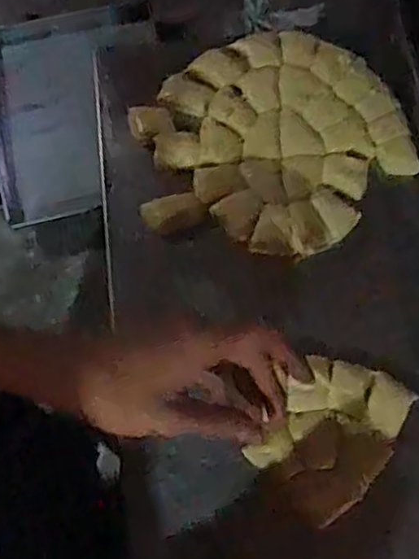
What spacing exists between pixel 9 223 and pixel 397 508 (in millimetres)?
1117

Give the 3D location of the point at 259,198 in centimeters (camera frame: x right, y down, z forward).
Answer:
(4.2, -6.7, 53.3)

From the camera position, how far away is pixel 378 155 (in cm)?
53.8

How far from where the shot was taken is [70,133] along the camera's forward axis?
1472 mm

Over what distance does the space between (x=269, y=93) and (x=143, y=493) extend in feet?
1.12

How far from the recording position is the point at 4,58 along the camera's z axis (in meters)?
1.46

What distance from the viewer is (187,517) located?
1.620ft

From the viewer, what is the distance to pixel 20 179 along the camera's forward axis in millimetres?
1482

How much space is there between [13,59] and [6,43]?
38mm

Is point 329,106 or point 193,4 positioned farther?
point 193,4

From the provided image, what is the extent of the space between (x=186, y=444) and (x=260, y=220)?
0.606 ft

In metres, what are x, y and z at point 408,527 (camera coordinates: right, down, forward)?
(0.148, 0.184, 0.486)

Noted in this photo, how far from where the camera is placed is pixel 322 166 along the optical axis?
540 millimetres

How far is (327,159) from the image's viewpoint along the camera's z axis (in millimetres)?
540

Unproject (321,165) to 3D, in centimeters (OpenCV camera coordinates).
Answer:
(9.4, -9.6, 54.0)

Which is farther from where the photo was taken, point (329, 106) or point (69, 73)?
point (69, 73)

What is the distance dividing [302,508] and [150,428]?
0.16 metres

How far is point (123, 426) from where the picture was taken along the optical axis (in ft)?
1.28

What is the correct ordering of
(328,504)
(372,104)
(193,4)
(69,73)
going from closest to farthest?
(328,504) → (372,104) → (69,73) → (193,4)

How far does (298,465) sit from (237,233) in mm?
187

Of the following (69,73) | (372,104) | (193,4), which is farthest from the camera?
(193,4)

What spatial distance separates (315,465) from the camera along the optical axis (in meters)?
0.48

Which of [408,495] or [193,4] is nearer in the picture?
[408,495]
